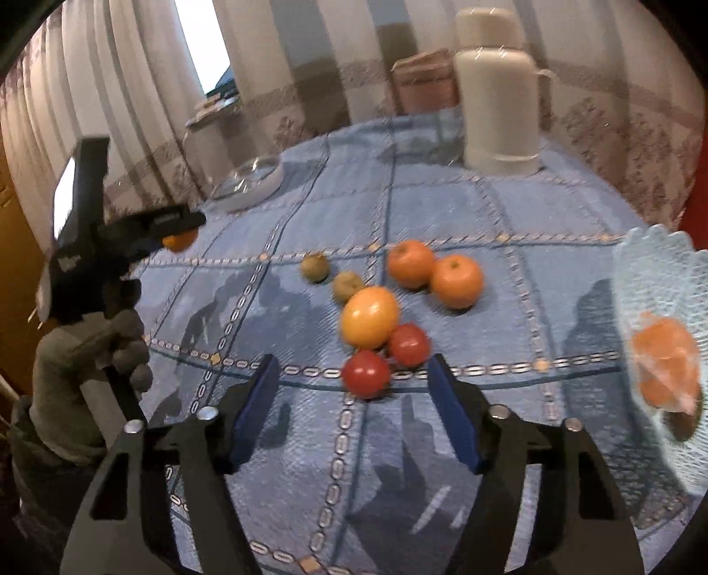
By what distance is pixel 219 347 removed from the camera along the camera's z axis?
0.733 ft

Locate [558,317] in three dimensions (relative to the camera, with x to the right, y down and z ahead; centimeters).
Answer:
(15.2, 2.1, 15.7)

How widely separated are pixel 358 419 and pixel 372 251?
158 millimetres

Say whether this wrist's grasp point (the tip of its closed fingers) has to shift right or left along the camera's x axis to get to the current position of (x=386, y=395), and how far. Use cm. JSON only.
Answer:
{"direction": "right", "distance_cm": 2.2}

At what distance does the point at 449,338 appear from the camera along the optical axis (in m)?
0.18

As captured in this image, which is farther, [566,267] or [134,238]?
[566,267]

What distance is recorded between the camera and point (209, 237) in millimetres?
380

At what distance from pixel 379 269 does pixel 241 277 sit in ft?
0.51

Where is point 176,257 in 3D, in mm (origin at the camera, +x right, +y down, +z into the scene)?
(-270, -50, 356)

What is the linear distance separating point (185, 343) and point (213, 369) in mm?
61

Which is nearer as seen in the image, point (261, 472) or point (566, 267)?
point (261, 472)

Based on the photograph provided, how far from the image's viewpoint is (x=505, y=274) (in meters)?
0.20

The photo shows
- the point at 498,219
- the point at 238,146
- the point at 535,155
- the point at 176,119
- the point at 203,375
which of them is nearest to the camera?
the point at 203,375

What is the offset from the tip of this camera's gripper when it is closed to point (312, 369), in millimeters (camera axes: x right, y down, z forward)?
(-28, 20, 58)

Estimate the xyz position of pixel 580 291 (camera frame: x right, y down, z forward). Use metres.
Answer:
(0.187, 0.002, 0.163)

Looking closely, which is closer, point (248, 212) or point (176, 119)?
point (248, 212)

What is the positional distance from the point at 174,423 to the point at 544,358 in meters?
0.29

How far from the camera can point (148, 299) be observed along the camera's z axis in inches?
11.87

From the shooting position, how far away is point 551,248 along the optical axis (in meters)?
0.20

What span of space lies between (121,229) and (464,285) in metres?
0.23

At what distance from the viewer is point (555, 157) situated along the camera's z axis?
32.2cm

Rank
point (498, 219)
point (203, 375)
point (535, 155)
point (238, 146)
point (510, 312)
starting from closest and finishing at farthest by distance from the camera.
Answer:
point (510, 312)
point (203, 375)
point (498, 219)
point (535, 155)
point (238, 146)

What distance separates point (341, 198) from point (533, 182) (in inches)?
10.38

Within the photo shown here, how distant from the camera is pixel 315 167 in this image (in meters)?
0.47

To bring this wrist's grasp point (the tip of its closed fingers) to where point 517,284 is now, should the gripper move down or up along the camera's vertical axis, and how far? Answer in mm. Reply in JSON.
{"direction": "up", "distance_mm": 40}

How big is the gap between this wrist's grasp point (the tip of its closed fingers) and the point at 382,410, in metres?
0.05

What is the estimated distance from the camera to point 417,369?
167mm
